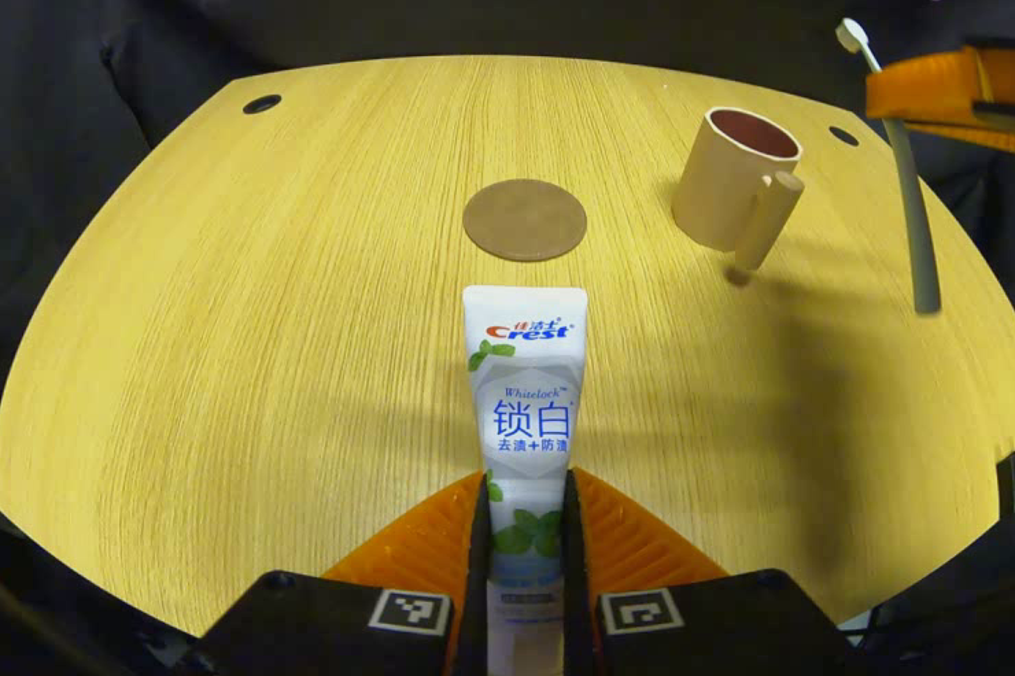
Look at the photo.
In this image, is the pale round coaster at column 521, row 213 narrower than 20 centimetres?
Yes.
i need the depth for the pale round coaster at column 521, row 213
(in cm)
33 centimetres.
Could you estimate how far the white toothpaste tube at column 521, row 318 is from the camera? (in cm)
13 centimetres.
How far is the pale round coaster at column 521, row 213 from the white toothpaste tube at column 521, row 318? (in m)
0.22 metres.
